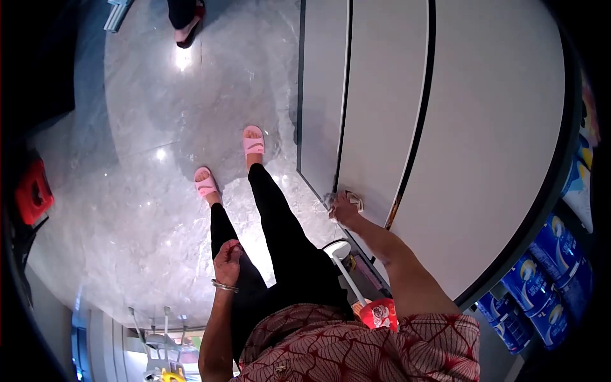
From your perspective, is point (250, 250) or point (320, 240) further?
point (320, 240)

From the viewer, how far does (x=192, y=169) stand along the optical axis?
0.80 meters

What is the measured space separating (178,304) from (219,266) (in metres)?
1.57

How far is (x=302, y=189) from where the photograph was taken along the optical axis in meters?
1.16

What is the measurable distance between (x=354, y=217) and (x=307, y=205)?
2.382 feet

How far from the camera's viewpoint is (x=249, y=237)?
3.781 ft

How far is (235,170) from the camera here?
900 millimetres

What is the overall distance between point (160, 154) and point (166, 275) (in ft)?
2.97

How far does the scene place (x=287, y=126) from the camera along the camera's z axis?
875mm

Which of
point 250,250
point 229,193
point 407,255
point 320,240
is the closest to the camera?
point 407,255

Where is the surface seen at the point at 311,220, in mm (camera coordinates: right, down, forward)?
(32, 195, 1283)

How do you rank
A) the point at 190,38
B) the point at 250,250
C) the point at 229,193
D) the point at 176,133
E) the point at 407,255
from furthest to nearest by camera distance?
1. the point at 250,250
2. the point at 229,193
3. the point at 176,133
4. the point at 190,38
5. the point at 407,255

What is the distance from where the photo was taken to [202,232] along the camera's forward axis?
999mm

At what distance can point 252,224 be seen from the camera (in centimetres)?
110.8

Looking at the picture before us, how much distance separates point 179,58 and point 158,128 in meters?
0.30

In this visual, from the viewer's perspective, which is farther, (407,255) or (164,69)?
(164,69)

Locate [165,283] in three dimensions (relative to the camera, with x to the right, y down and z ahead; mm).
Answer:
(-1050, 688, 1060)

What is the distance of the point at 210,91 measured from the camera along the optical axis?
646mm

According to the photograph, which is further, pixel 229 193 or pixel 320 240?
pixel 320 240

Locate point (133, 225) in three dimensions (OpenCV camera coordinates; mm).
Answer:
(-946, 188, 743)

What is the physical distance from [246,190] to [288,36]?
776mm

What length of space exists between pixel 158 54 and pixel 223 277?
799 millimetres

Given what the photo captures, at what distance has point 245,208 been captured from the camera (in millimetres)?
1048
